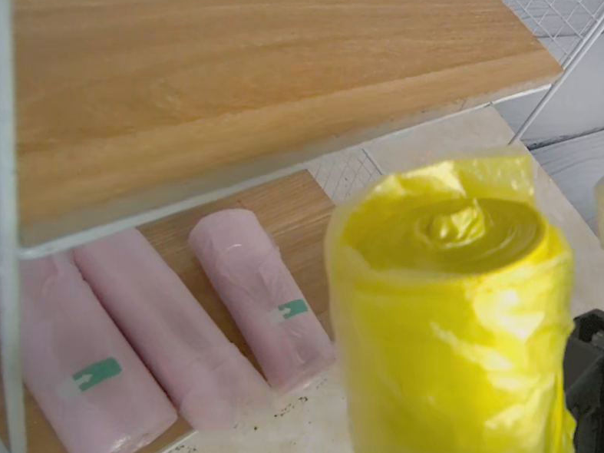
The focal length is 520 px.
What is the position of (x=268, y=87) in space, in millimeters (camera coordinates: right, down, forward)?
(-9, -45, 197)

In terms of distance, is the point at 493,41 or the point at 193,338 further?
the point at 193,338

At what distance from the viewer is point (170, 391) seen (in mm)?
335

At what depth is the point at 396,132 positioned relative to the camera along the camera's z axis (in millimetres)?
222

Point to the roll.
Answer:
(456,380)

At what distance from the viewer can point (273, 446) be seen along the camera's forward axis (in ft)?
1.235

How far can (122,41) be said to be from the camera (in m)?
0.188

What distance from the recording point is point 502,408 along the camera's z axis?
0.092 m

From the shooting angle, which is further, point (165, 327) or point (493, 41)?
point (165, 327)

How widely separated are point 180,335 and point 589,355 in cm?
24.7

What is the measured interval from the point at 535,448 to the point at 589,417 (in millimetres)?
84

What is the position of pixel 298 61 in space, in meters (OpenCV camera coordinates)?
(0.002, -0.059, 0.211)

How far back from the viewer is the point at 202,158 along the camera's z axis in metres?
0.171

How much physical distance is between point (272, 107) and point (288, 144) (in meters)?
0.015

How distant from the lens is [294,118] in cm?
19.3

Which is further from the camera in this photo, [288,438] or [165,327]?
[288,438]

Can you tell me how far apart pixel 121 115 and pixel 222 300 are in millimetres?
254

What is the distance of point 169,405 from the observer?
0.328 metres
